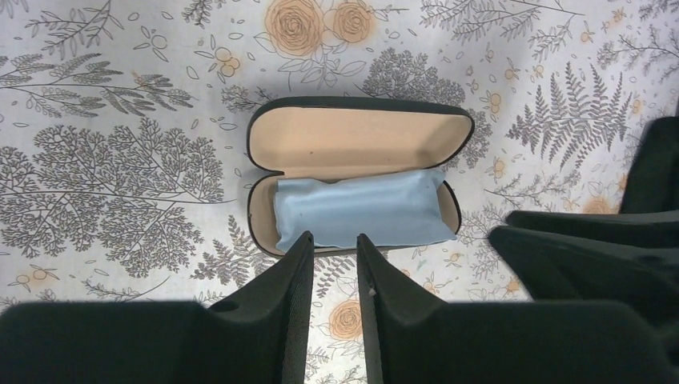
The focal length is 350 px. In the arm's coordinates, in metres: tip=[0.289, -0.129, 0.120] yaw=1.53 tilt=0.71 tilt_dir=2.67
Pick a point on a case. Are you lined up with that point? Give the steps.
Case: at (328, 139)
Where the gripper would land if it went straight down: (291, 192)
Offset right in the image ≈ 0.032 m
Offset up in the image ≈ 0.033 m
Image right, in the arm's axes = (cos(yaw), sin(yaw)) = (cos(1.53), sin(1.53)) = (0.041, 0.999)
Image up, in the arm's axes = (-sin(yaw), cos(yaw)) = (-0.999, 0.041)
Move = offset right × image right + offset up × image up = 0.032 × (0.041, 0.999) + 0.033 × (-0.999, 0.041) = (-0.032, 0.033) m
Target = tip + move = (0.289, -0.129) + (-0.032, 0.033) = (0.257, -0.096) m
Length of the move = √((-0.032)² + 0.033²) = 0.046 m
Lined up (within 0.02 m)? 0.046 ≥ 0.02, so no
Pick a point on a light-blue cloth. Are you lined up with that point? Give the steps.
Light-blue cloth: at (383, 207)
Where the gripper would land if it went straight down: (291, 192)
Offset right in the image ≈ 0.070 m
Offset up in the image ≈ -0.017 m
Image right, in the arm's axes = (cos(yaw), sin(yaw)) = (cos(1.53), sin(1.53)) = (0.041, 0.999)
Image up, in the arm's axes = (-sin(yaw), cos(yaw)) = (-0.999, 0.041)
Move = offset right × image right + offset up × image up = 0.070 × (0.041, 0.999) + (-0.017) × (-0.999, 0.041) = (0.020, 0.069) m
Target = tip + move = (0.289, -0.129) + (0.020, 0.069) = (0.309, -0.060) m
Length of the move = √(0.020² + 0.069²) = 0.072 m
Lined up (within 0.02 m)? 0.072 ≥ 0.02, so no
